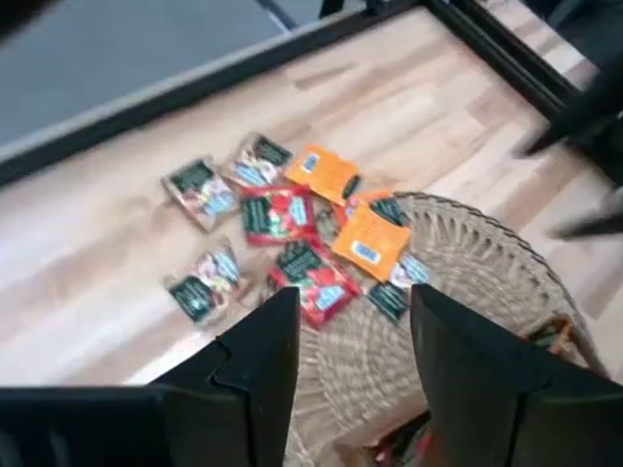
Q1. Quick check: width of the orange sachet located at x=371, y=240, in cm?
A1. 6.8 cm

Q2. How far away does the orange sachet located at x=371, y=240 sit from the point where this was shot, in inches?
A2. 18.1 in

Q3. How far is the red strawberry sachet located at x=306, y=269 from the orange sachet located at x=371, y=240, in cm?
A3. 7.8 cm

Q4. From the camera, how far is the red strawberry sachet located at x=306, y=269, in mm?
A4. 436 mm

